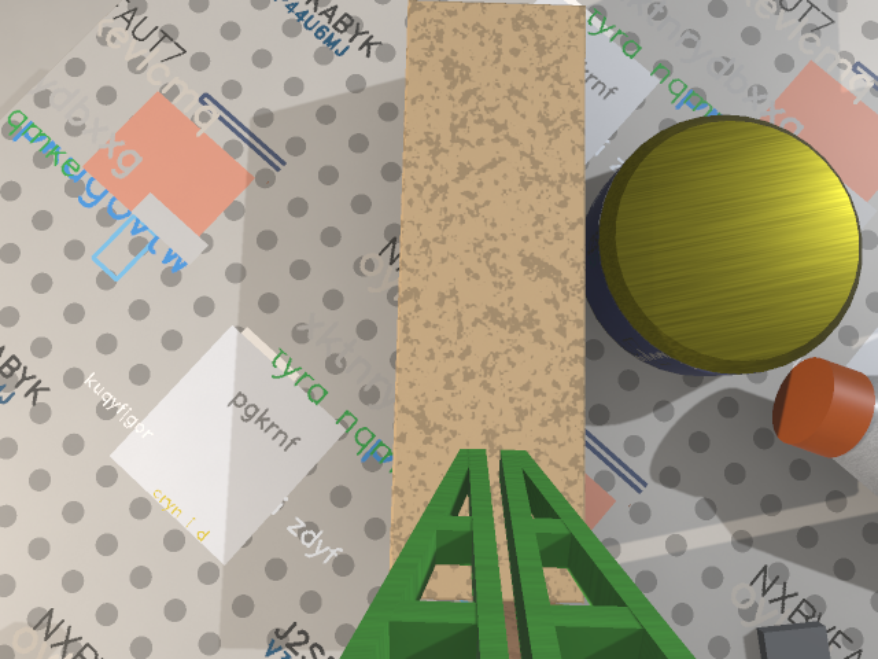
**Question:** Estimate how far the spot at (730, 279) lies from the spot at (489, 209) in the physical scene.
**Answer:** 79 mm

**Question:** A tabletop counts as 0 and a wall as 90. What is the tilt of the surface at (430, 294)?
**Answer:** 0°

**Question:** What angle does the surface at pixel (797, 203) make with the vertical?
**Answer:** 90°

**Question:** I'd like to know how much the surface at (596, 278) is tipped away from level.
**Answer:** 90°

